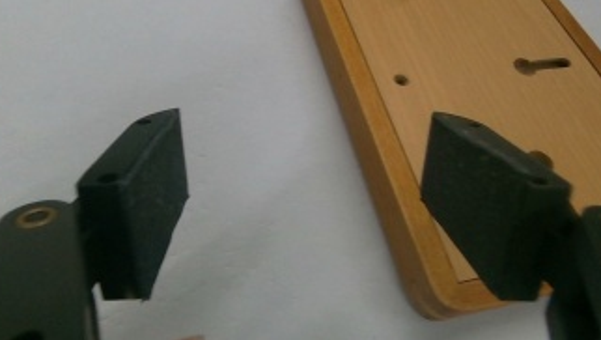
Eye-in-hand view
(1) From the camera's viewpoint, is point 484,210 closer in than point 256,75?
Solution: yep
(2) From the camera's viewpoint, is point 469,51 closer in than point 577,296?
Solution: nope
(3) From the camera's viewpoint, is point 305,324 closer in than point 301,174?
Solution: yep
